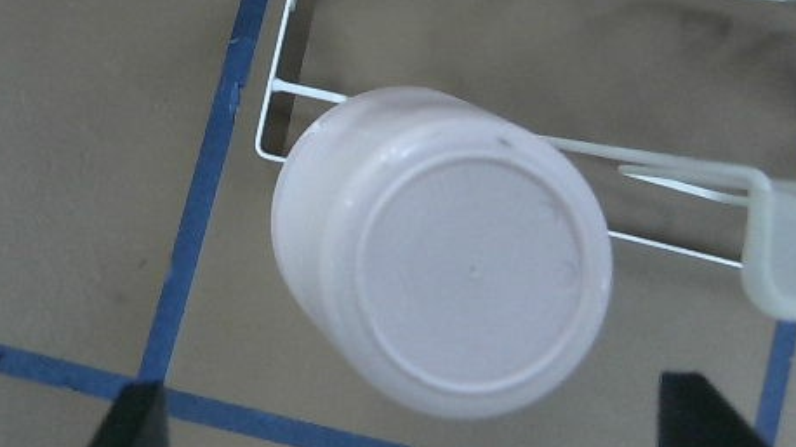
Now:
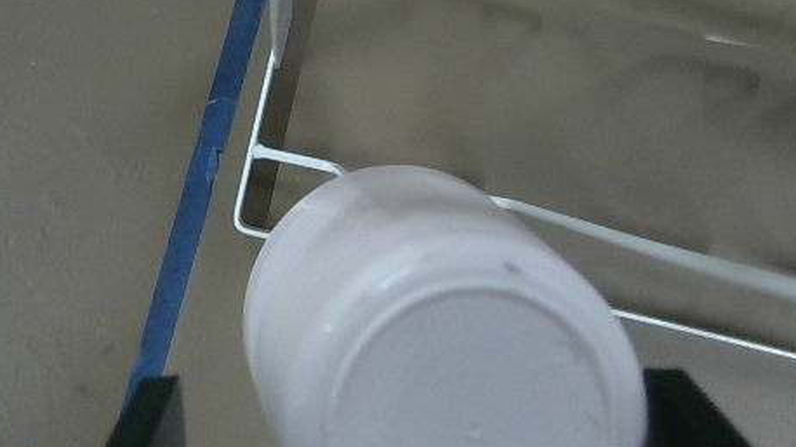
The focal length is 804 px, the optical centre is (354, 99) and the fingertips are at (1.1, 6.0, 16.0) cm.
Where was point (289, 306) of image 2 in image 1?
[318, 187]
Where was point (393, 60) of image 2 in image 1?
[398, 2]
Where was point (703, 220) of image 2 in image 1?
[678, 148]
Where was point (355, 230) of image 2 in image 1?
[372, 125]
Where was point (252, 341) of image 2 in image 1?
[282, 229]
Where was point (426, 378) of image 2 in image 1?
[436, 229]
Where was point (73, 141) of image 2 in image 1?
[109, 76]
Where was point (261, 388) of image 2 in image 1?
[290, 266]
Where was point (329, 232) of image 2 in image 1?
[350, 130]
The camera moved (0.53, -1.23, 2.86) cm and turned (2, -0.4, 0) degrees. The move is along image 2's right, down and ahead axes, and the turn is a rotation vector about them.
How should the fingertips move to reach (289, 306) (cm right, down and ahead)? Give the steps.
Same point in image 1: (318, 187)
Lens distortion: small
Without the rotation = (318, 187) rotated by (-2, 0.4, 0) degrees = (323, 215)
Parallax in y = 215 - 306 = -91 px
Pixels from centre = 215 - 99 = 116 px
Depth = (focal length * move down - pixels from centre * move ahead) / parallax = (804 * (-1.23) - 116 * 2.86) / (-91) = (-988.92 - 331.76) / (-91) = -1320.68 / (-91) = 14.5 cm
Right of the camera = (x - centre x) * depth / focal length = (289 - 354) * 14.5 / 804 = -1.2 cm
Down from the camera = (y - centre y) * depth / focal length = (306 - 99) * 14.5 / 804 = 3.7 cm
From the fingertips = (right, down, depth) - fingertips = (-1.2, 3.7, 14.5) - (1.1, 6.0, 16.0) = (-2.3, -2.3, -1.5) cm
Would the fingertips close on that exact spot? no
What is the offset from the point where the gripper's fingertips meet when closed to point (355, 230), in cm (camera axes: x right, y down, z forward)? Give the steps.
Same point in image 1: (372, 125)
Lens distortion: small
Without the rotation = (372, 125) rotated by (-2, 0.4, 0) degrees = (378, 153)
Parallax in y = 153 - 230 = -77 px
Pixels from centre = 153 - 99 = 54 px
Depth = (focal length * move down - pixels from centre * move ahead) / parallax = (804 * (-1.23) - 54 * 2.86) / (-77) = (-988.92 - 154.44) / (-77) = -1143.36 / (-77) = 14.8 cm
Right of the camera = (x - centre x) * depth / focal length = (355 - 354) * 14.8 / 804 = 0.0 cm
Down from the camera = (y - centre y) * depth / focal length = (230 - 99) * 14.8 / 804 = 2.4 cm
From the fingertips = (right, down, depth) - fingertips = (0.0, 2.4, 14.8) - (1.1, 6.0, 16.0) = (-1.1, -3.6, -1.2) cm
Would the fingertips close on that exact spot? no
